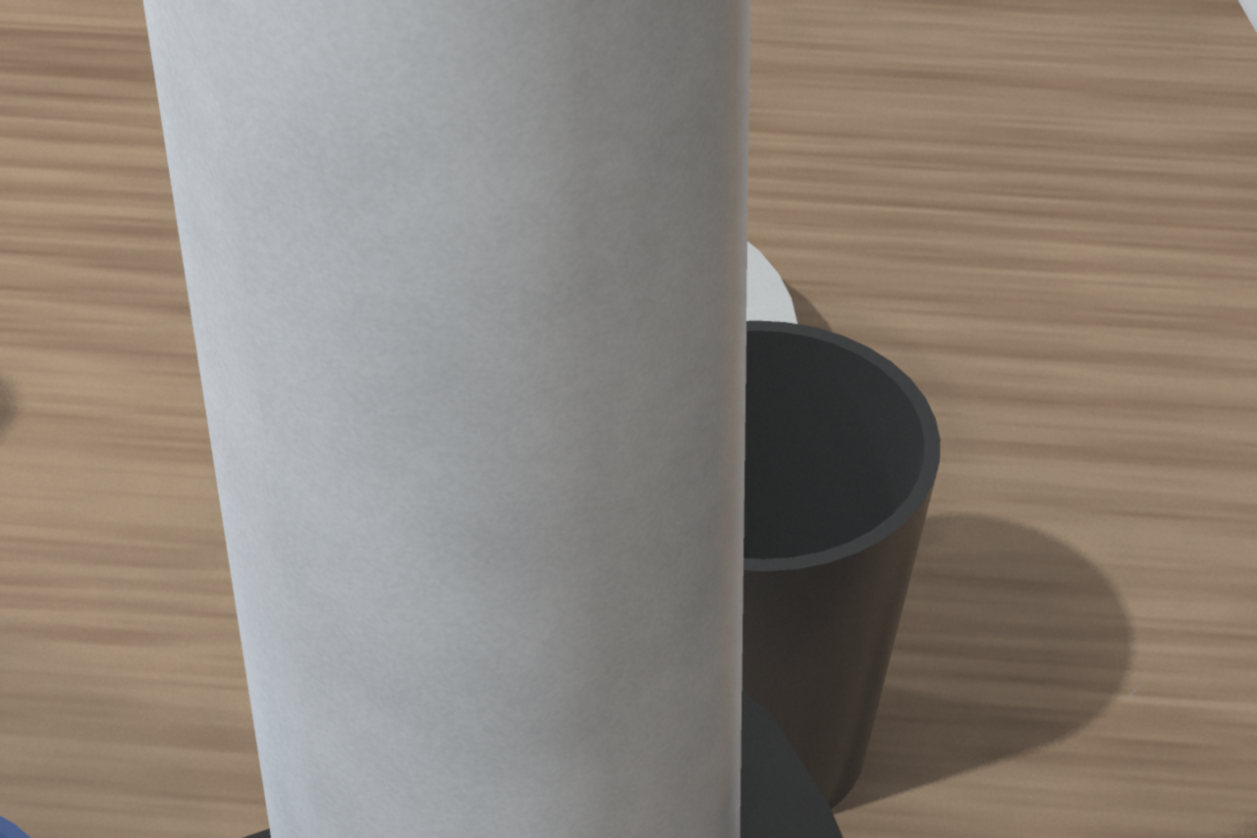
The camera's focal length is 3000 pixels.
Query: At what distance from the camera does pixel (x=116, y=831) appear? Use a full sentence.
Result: Relative to the camera, pixel (x=116, y=831) sits at a depth of 23.9 inches.
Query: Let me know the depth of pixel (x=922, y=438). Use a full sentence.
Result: In camera coordinates, pixel (x=922, y=438) has a depth of 22.2 inches.
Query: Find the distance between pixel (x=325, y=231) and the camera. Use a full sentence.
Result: Pixel (x=325, y=231) appears at a camera distance of 11.9 inches.
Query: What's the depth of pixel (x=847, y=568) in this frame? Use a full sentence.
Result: Pixel (x=847, y=568) appears at a camera distance of 21.4 inches.
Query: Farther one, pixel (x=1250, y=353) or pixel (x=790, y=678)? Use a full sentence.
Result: Between pixel (x=1250, y=353) and pixel (x=790, y=678), the one lying at greater depth is pixel (x=1250, y=353).
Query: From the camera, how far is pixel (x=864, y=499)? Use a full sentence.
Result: The range from the camera to pixel (x=864, y=499) is 23.4 inches.
